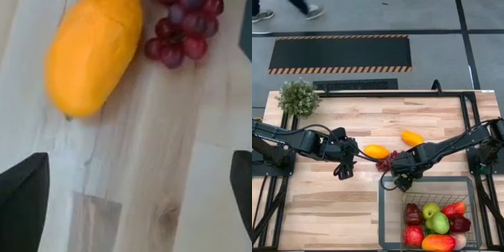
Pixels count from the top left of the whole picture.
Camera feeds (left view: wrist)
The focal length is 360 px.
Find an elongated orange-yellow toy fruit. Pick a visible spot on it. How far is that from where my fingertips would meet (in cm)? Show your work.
Where the fingertips would meet: at (140, 169), depth: about 11.0 cm
Elongated orange-yellow toy fruit: at (94, 44), depth: about 25.8 cm
Ahead = object depth - fingertip depth = 25.8 - 11.0 = 14.8 cm
Right of the fingertips: about -1.9 cm
Down from the fingertips: about -6.4 cm
Total distance = sqrt(ahead^2 + right^2 + down^2) = sqrt(14.8^2 + (-1.9)^2 + (-6.4)^2) = 16.2 cm
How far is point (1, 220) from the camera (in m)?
0.071
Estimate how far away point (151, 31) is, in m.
0.300
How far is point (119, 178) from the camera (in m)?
0.282
